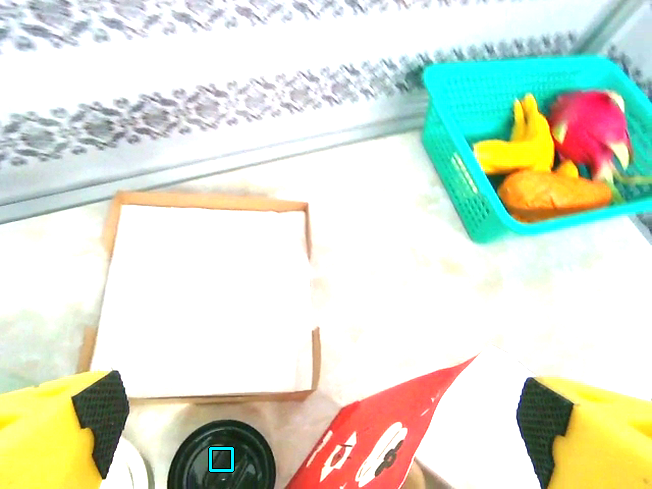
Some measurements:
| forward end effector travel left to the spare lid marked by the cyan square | 168 mm. |
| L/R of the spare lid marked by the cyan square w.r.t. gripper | Left. |
